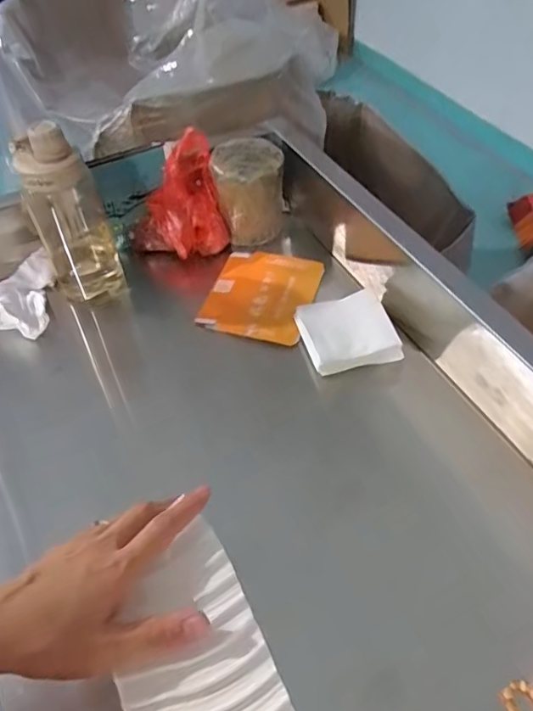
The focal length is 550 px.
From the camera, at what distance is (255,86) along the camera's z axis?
80.4cm

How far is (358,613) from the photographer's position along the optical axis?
500 mm

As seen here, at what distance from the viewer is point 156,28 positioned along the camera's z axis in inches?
43.47

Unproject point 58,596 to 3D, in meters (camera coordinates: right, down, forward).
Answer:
(-0.129, 0.150, 0.343)

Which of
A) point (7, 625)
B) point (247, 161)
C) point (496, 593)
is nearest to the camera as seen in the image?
point (7, 625)

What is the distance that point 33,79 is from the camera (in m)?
0.967

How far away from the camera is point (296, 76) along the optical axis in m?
0.841

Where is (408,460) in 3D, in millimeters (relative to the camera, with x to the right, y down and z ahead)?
(137, 101, 535)

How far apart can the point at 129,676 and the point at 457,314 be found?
475 millimetres

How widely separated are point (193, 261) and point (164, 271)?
0.044 meters

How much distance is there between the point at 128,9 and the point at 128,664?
1.159m

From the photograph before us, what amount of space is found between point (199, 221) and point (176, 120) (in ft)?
0.574

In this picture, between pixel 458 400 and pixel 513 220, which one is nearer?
pixel 458 400

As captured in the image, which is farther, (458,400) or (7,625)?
(458,400)

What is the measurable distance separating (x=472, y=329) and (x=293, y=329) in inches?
7.88

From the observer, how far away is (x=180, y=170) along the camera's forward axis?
71.2 cm

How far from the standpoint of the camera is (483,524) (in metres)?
0.512

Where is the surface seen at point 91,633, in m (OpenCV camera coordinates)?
(-0.106, 0.168, 0.335)

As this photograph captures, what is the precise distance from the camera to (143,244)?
2.466ft

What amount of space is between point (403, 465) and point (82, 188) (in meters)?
0.494

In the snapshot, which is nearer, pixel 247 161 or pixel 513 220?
pixel 247 161

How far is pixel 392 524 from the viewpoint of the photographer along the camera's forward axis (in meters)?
0.524

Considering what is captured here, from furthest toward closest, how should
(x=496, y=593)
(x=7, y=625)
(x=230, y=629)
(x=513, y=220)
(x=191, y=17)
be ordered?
(x=513, y=220), (x=191, y=17), (x=496, y=593), (x=230, y=629), (x=7, y=625)
